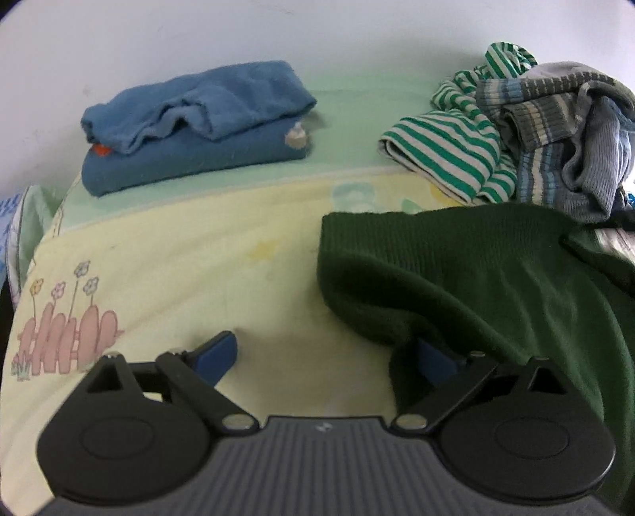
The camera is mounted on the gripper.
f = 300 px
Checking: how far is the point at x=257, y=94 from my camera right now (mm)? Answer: 249 millimetres
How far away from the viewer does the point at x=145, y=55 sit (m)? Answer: 0.272 metres
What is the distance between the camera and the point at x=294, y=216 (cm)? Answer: 21.9 centimetres
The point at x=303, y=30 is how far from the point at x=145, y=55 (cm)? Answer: 22.3 centimetres
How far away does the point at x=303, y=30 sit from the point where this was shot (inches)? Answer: 12.0 inches
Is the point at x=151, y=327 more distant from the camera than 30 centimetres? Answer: nope
